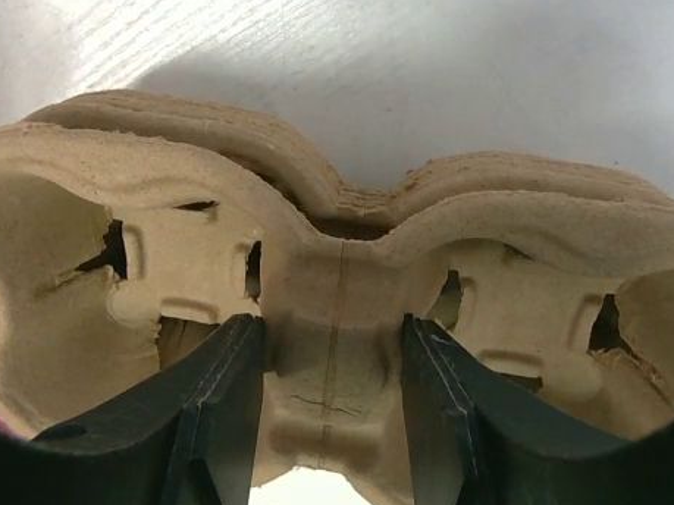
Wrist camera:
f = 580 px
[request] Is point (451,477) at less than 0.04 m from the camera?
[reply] no
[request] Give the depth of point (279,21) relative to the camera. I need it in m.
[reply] 0.189 m
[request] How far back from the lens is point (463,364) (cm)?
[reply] 10.4 cm
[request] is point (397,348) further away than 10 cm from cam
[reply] yes
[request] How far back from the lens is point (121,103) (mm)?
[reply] 139 mm
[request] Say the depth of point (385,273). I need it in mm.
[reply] 133 mm
